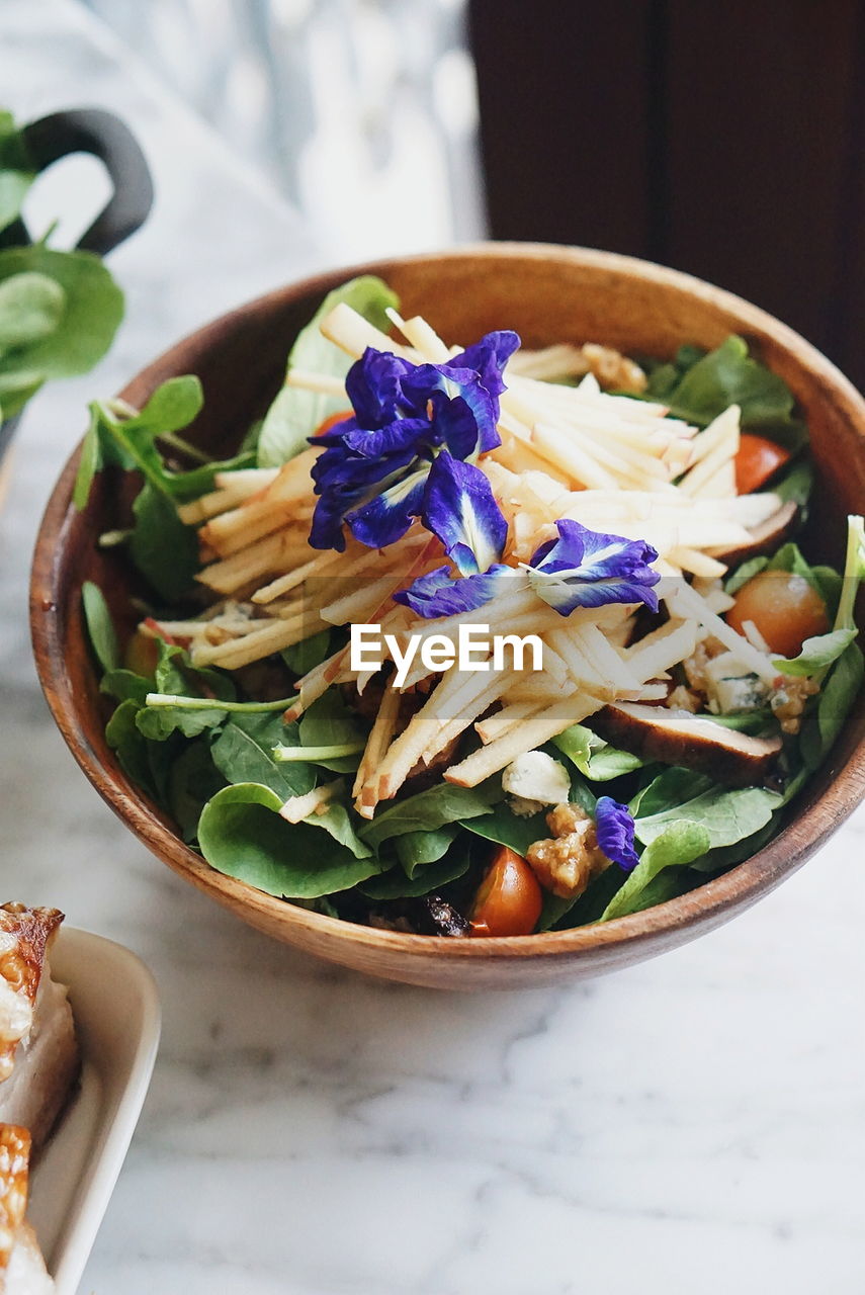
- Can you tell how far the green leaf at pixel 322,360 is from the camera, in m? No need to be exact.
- ~0.59 m
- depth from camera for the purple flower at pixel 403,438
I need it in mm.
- ~506 mm
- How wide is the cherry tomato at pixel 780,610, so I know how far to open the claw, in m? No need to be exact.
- ~0.02 m
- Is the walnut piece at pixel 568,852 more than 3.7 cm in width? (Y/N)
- N
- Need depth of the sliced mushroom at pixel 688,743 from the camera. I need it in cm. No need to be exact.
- ~51 cm
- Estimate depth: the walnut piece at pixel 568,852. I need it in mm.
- ~491 mm
